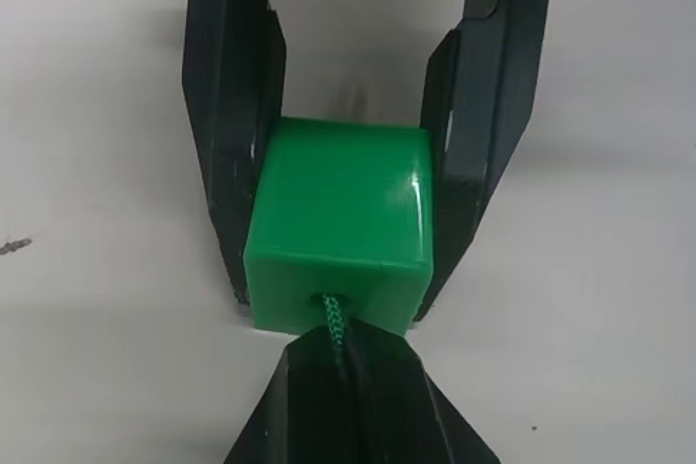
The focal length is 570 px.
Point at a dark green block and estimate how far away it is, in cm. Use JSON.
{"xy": [342, 225], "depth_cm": 8.9}
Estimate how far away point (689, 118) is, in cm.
13.3
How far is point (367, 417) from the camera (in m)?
0.07
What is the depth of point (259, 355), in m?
0.11
